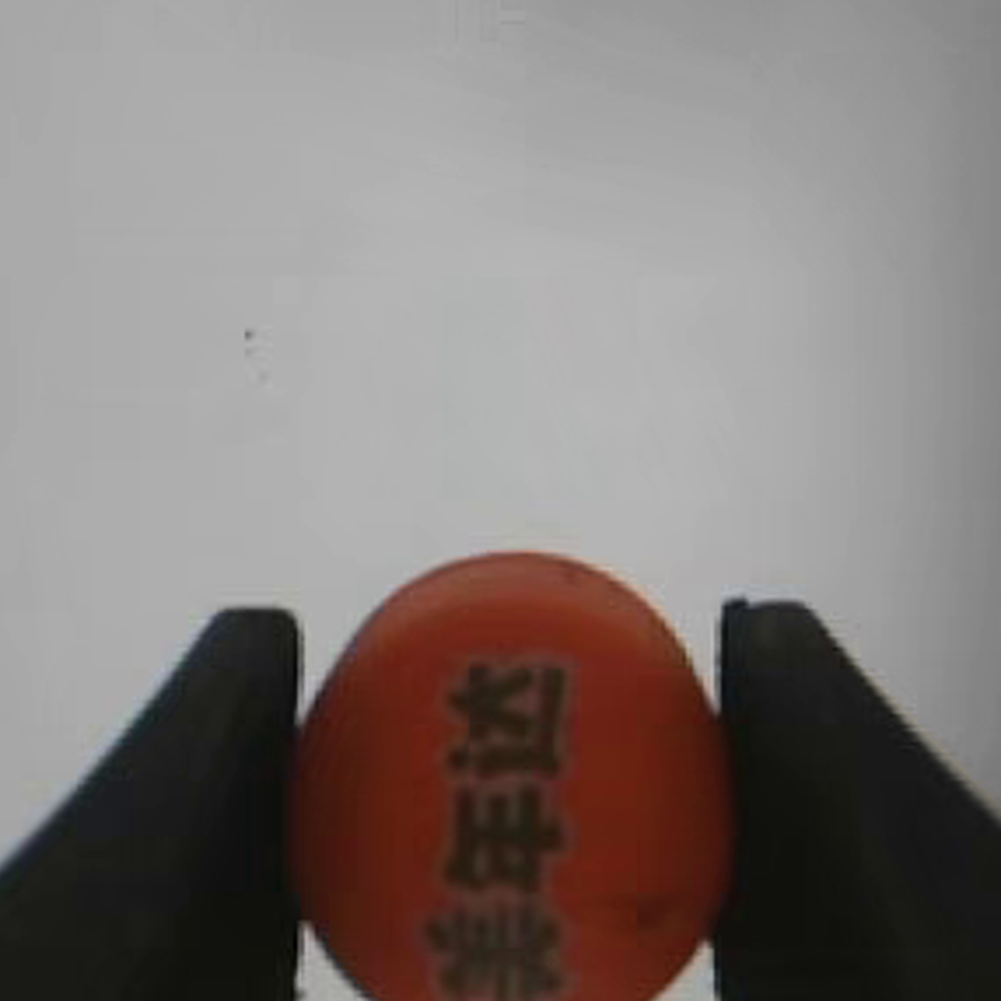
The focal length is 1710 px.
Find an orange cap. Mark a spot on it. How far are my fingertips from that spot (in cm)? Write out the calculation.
Where the fingertips would meet: pixel (516, 740), depth ≈ 12.1 cm
Orange cap: pixel (509, 803), depth ≈ 10.0 cm
Ahead = object depth - fingertip depth = 10.0 - 12.1 = -2.1 cm
Right of the fingertips ≈ 0.0 cm
Down from the fingertips ≈ -0.1 cm
Straight-line distance = √(ahead² + right² + down²) = √((-2.1)² + 0.0² + (-0.1)²) = 2.1 cm
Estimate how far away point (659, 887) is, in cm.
10.2
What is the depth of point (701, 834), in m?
0.10
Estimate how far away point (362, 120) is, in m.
0.24
